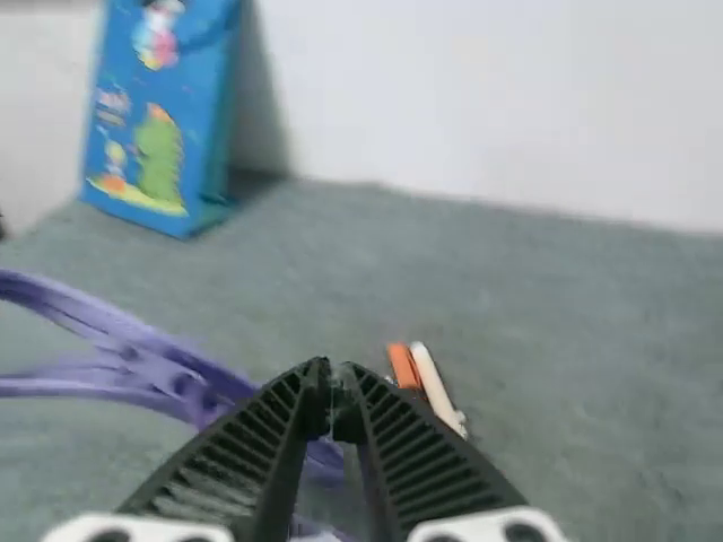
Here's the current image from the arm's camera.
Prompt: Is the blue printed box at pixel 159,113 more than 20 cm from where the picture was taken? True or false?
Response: True.

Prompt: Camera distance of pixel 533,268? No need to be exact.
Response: I'd say 43 cm.

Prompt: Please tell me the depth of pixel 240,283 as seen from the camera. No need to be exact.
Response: 47 cm from the camera.

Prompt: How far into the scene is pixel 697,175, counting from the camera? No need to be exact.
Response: Pixel 697,175 sits about 41 cm away.

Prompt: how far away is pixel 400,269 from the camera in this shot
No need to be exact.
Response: About 45 cm.

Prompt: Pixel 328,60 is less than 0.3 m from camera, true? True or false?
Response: False.

